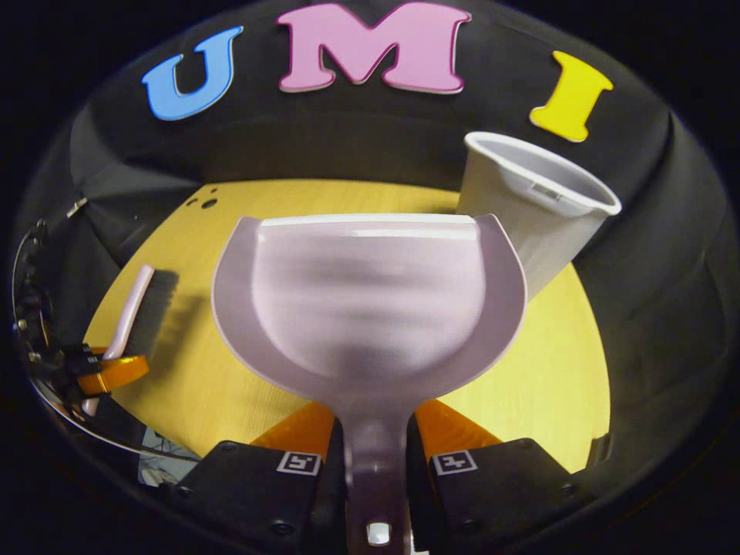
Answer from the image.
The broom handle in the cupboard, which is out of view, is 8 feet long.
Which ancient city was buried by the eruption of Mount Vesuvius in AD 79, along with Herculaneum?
Pompeii was buried by that eruption.
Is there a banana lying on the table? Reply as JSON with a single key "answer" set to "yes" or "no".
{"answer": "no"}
Compute the depth of the spot at (344, 392) in camera coordinates. Measure in cm.
12.3cm
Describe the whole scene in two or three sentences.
A gripper with orange fingers holds a pale pink dustpan above a light wooden table, seen through a wide fisheye lens. A grey bin stands on the right, and a brush is held by another gripper on the left. Colourful letters are attached to the black cloth behind the table.
Now determine: the spot at (310, 149) or the spot at (468, 432), which is farther from the camera?
the spot at (310, 149)
how far away is the spot at (310, 149) from the dustpan @ (370, 308)
Measure in cm.
31.8cm
What's the camera depth reading for the dustpan @ (370, 308), in cm?
16.2cm
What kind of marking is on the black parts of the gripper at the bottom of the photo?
They carry small square black-and-white printed markers.
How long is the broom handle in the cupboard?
8 feet
